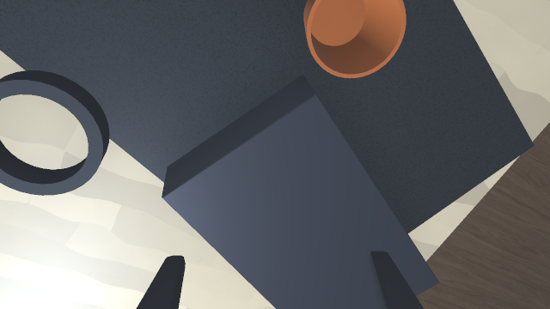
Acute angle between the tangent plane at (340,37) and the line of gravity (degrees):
90
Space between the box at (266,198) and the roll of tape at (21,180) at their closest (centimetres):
5.2
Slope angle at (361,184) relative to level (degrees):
0
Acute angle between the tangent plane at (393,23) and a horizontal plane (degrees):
81
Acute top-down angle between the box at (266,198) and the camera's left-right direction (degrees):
56
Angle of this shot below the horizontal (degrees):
61
